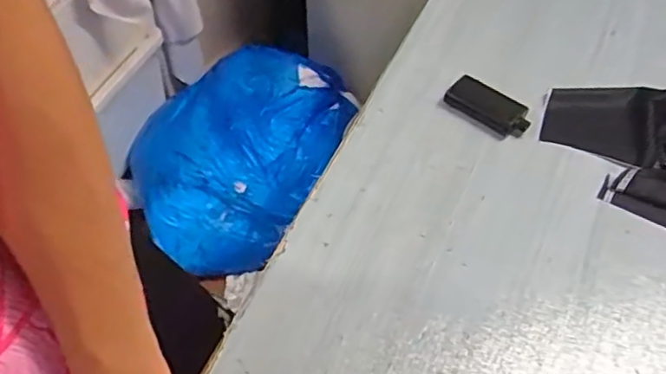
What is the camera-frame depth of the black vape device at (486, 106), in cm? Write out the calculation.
Edges: (450, 87), (528, 128)
Real size across the view ≈ 9.9 cm
Size in the image = √((528 − 450)² + (128 − 87)²) = 88 px
Focal length ≈ 610 px
Depth = focal length × real size ÷ size in the image = 610 × 9.9 ÷ 88 = 68.6 cm
